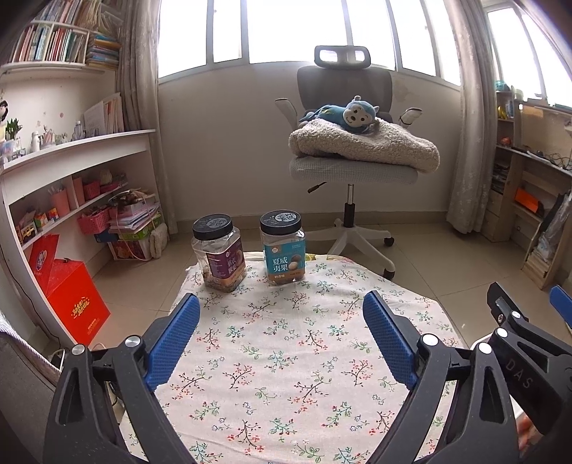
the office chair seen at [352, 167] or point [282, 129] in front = The office chair seen at [352, 167]
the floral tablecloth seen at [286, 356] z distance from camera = 0.348 m
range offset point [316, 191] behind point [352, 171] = 0.681 m
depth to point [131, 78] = 0.829 m
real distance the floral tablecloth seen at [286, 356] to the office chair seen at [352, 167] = 0.591 m
